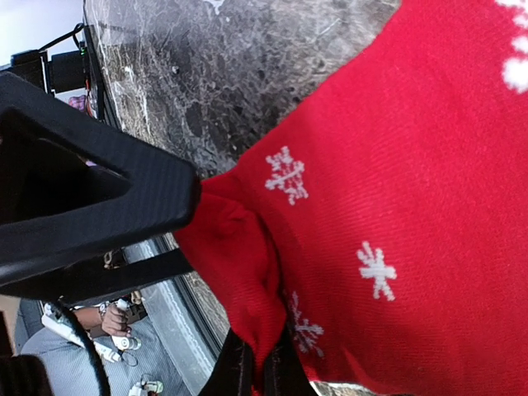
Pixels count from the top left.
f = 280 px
- Give the horizontal offset in the image from the fingertips to the red snowflake sock at (x=376, y=209). Give it in cm.
- Right: 2.3 centimeters
